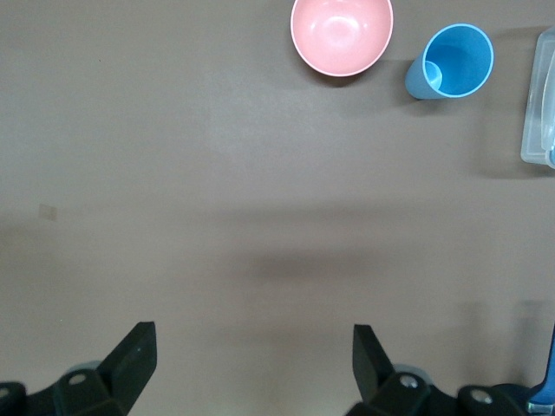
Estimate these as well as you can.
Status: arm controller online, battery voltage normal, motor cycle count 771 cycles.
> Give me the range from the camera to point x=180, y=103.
Around 0.517 metres.
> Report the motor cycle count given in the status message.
The motor cycle count is 771 cycles.
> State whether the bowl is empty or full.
It looks empty.
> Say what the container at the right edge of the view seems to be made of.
It seems to be made of clear plastic.
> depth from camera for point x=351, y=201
Around 0.534 metres.
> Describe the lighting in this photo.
Soft and diffuse, with faint shadows
